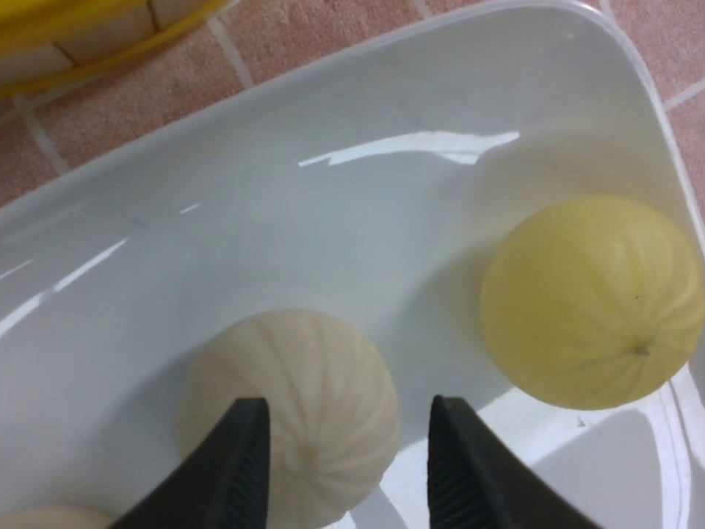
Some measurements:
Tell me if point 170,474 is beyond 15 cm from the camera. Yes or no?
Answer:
No
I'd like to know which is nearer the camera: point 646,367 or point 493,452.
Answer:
point 493,452
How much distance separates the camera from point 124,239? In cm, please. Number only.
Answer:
15.3
